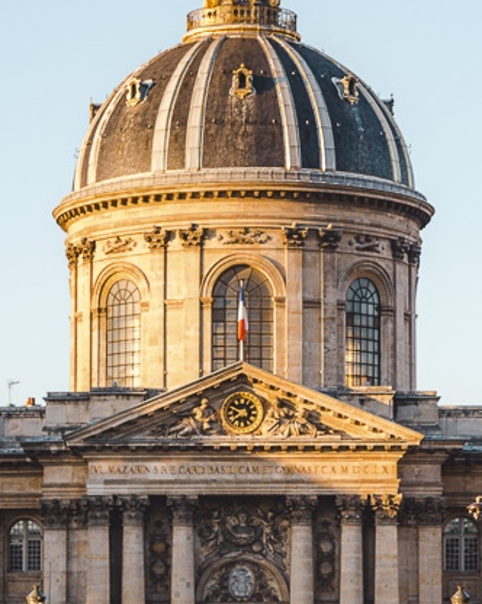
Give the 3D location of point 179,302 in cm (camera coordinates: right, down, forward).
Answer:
(-213, 3, 7917)

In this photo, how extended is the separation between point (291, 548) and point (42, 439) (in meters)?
9.17

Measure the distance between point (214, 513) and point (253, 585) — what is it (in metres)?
2.62

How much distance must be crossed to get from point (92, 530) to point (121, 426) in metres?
3.41

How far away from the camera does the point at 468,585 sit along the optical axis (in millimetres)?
76026

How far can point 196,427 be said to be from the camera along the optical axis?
71.0m

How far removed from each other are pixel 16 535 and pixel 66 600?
4.65 m

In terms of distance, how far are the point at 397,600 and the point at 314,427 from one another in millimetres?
5925

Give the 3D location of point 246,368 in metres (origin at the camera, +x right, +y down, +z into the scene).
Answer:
(0.16, 2.03, 70.47)

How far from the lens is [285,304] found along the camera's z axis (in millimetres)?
78859

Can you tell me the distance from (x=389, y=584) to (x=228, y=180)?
16021 mm

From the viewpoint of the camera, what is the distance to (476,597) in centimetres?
7607

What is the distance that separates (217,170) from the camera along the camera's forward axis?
7896 centimetres

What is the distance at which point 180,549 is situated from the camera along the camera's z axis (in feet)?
232

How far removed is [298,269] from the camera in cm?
7890

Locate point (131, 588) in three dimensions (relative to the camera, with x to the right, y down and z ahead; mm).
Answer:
(-3392, 8868, 70730)

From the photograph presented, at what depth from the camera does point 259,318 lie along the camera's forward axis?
7928 cm

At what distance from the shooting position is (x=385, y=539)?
7097 cm
